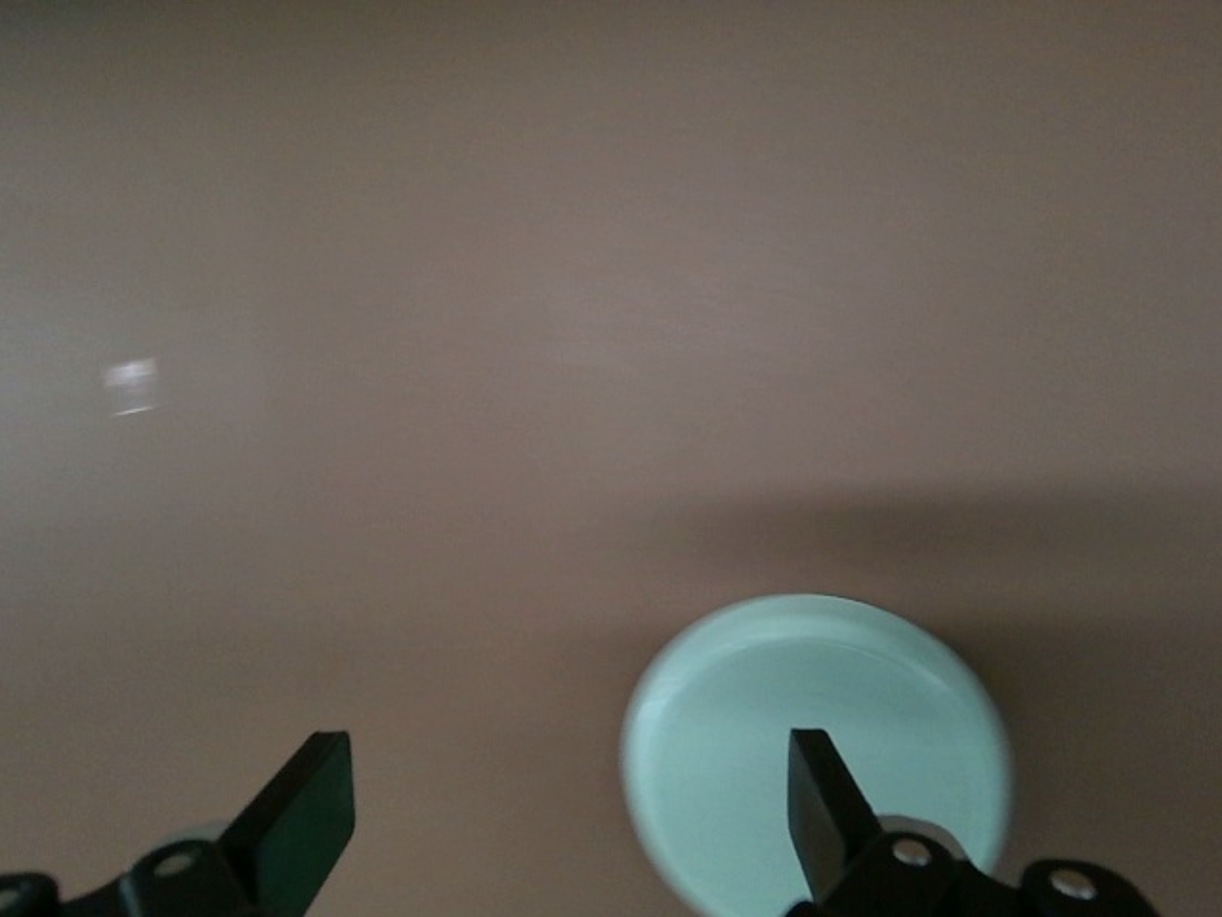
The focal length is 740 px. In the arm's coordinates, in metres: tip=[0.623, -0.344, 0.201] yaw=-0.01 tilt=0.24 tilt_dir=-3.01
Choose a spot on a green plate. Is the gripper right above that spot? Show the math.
Green plate: at (778, 663)
Going straight down, the gripper lands at: (695, 540)
Offset right in the picture ≈ 0.042 m
Offset up in the picture ≈ -0.054 m
Picture right, in the arm's axes = (cos(yaw), sin(yaw)) = (cos(-0.01), sin(-0.01)) = (1.000, -0.010)
Picture up, in the arm's axes = (-sin(yaw), cos(yaw)) = (0.010, 1.000)
Move = offset right · picture right + offset up · picture up = 0.042 · (1.000, -0.010) + (-0.054) · (0.010, 1.000) = (0.041, -0.054) m
New position = tip + move = (0.623, -0.344) + (0.041, -0.054) = (0.664, -0.398) m
Length of the move = √(0.041² + (-0.054)²) = 0.068 m
Lined up (within 0.02 m)? 0.068 ≥ 0.02, so no
